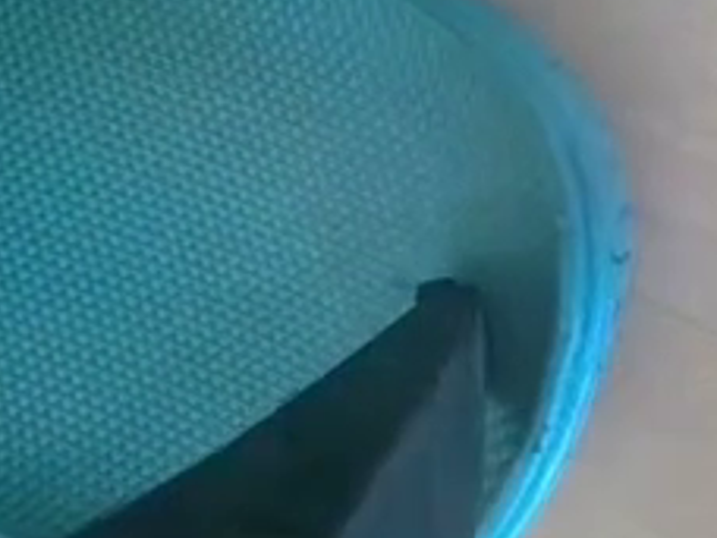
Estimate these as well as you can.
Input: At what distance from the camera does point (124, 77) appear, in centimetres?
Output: Point (124, 77) has a depth from the camera of 13.4 centimetres.
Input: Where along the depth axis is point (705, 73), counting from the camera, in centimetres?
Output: Looking through the camera, point (705, 73) is about 12.0 centimetres away.
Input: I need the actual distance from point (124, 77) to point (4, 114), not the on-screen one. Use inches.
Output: Straight-line distance, point (124, 77) to point (4, 114): 0.6 inches.
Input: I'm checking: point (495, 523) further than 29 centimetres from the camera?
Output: no
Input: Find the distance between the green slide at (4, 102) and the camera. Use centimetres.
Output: The green slide at (4, 102) is at a depth of 13.9 centimetres.
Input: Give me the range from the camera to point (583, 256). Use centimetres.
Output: The range from the camera to point (583, 256) is 12.1 centimetres.
